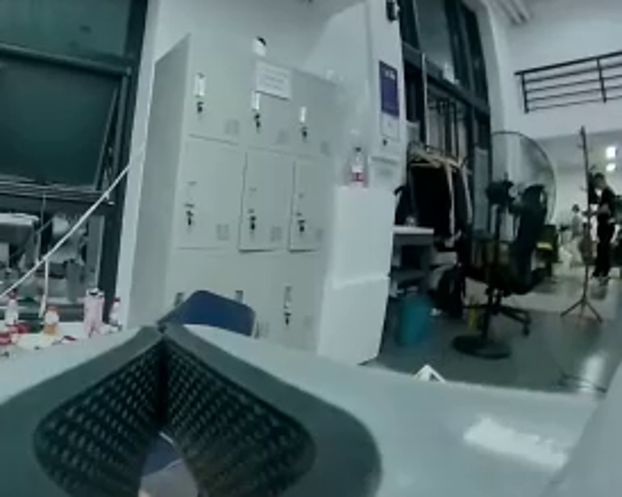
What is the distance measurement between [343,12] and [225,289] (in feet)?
8.022

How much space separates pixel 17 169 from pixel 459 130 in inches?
216.23

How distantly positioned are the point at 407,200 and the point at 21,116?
3095 millimetres

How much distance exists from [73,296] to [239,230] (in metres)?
1.237

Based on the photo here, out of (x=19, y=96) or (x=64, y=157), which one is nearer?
(x=19, y=96)

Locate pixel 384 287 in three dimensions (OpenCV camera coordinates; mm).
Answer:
(453, 239, 2285)

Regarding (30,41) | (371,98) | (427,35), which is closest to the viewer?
(30,41)

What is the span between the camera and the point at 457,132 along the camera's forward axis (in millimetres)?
5028

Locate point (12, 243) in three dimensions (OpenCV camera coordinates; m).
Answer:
(-1.581, 0.069, 1.414)

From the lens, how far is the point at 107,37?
5.196ft

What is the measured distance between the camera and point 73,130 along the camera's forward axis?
158.2 centimetres

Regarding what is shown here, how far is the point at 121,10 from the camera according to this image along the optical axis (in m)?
1.598

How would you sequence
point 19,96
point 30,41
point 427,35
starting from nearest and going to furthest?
1. point 30,41
2. point 19,96
3. point 427,35

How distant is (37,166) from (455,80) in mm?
5460

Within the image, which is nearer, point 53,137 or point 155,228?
point 155,228

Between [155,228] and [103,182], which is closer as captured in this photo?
[155,228]

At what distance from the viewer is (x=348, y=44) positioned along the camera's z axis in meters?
2.597

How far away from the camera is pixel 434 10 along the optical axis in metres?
4.588

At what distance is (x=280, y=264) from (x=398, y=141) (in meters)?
2.056

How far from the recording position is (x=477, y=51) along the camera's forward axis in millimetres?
5847

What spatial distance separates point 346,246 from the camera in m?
1.963

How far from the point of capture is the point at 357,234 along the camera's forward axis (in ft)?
6.641

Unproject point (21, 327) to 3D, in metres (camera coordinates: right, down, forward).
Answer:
(-1.239, 0.453, 1.209)
